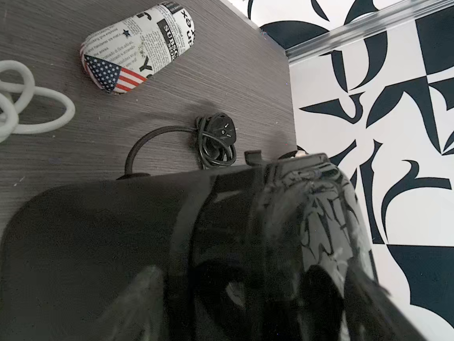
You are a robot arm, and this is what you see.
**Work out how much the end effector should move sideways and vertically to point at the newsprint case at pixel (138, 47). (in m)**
Left: 0.114 meters; up: 0.036 meters

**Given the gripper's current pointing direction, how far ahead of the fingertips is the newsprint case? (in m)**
~0.229 meters

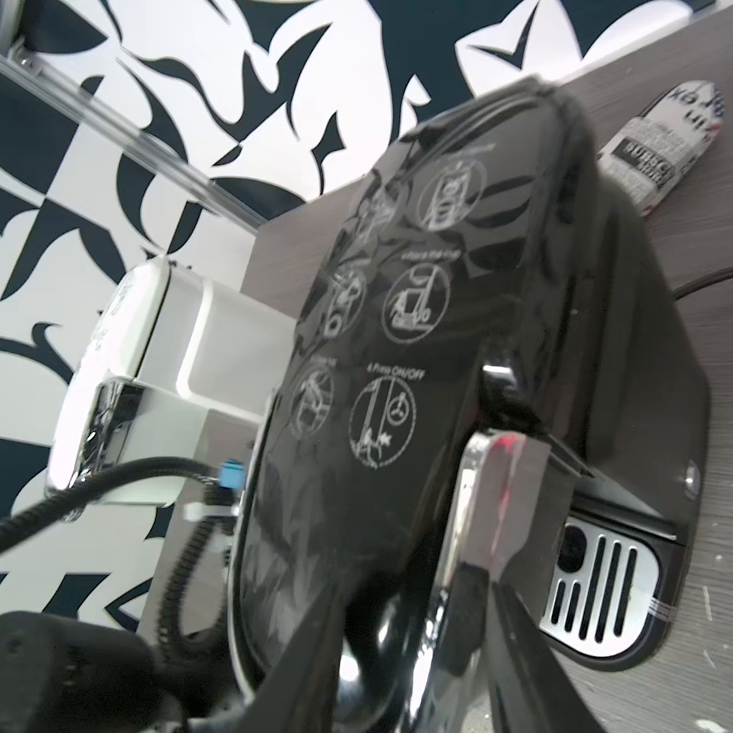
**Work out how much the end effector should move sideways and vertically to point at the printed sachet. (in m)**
Right: 0.165 meters; up: 0.091 meters

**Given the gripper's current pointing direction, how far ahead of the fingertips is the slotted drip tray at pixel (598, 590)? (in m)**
~0.107 meters

